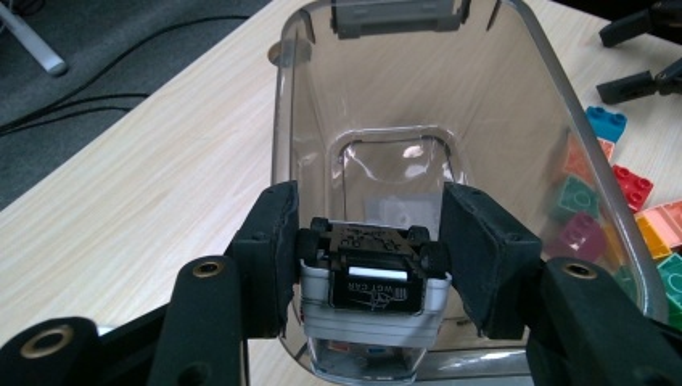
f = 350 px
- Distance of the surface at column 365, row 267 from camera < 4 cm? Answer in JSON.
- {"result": false}
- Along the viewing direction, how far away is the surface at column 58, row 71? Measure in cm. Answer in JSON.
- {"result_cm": 133.1}
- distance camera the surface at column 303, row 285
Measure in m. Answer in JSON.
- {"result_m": 0.088}
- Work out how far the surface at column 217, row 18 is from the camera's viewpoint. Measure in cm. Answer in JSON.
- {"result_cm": 144.7}
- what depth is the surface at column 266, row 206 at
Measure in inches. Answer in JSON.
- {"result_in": 3.6}
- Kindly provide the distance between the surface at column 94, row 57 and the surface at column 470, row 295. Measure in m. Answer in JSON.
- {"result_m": 1.743}
